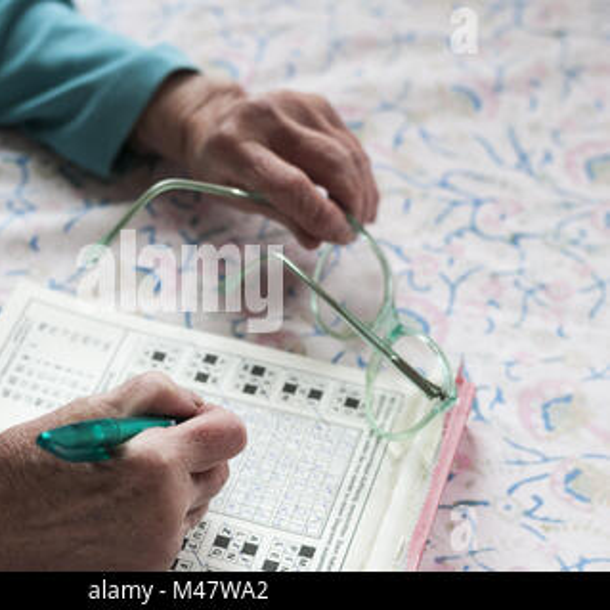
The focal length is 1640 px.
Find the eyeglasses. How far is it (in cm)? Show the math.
Pixel: (370, 327)
Edge pixels: (171, 178), (454, 400)
Size in the image = √((454 - 171)² + (400 - 178)²) = 360 px
Real size ≈ 12.7 cm
Depth = focal length · real size / size in the image = 1640 · 12.7 / 360 = 57.9 cm
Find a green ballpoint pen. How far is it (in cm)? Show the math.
Pixel: (96, 436)
Edge pixels: (43, 448), (174, 421)
Size in the image = √((174 - 43)² + (448 - 421)²) = 134 px
Real size ≈ 4.2 cm
Depth = focal length · real size / size in the image = 1640 · 4.2 / 134 = 51.4 cm
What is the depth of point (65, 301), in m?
0.625
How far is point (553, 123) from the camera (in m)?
0.690
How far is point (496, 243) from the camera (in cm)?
64.6
